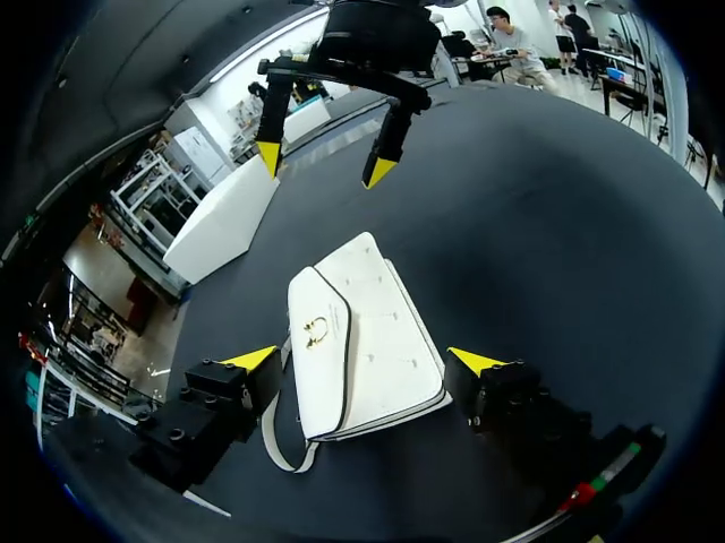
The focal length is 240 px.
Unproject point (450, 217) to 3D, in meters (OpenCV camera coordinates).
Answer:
(0.125, -0.073, 0.319)

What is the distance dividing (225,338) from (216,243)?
27.5 cm

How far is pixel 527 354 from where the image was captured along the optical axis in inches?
6.69

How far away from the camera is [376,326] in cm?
19.7

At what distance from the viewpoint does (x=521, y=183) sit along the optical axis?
29.0 centimetres

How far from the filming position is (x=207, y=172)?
3.72 meters

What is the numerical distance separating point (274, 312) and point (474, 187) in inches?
14.79

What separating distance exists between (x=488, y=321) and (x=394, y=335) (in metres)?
0.10

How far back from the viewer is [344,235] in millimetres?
406

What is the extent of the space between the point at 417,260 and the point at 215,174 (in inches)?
201.77

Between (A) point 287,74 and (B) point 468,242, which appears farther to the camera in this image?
(B) point 468,242

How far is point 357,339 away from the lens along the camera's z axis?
0.20m

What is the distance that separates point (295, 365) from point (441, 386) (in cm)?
14.1

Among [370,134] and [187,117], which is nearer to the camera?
[370,134]

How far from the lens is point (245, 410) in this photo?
0.06 m

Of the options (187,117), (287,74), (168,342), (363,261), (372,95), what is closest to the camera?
(287,74)

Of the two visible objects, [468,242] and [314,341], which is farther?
[468,242]

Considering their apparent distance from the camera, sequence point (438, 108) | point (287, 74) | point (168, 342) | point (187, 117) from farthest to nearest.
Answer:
1. point (187, 117)
2. point (168, 342)
3. point (438, 108)
4. point (287, 74)

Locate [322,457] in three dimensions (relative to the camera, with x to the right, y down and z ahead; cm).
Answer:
(-4.2, 19.6, 19.0)

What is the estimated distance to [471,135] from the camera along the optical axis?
439 mm

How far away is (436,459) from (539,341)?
0.14 metres

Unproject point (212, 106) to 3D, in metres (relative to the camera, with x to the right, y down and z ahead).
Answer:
(-3.482, -3.784, 3.784)

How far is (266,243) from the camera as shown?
1.763 ft
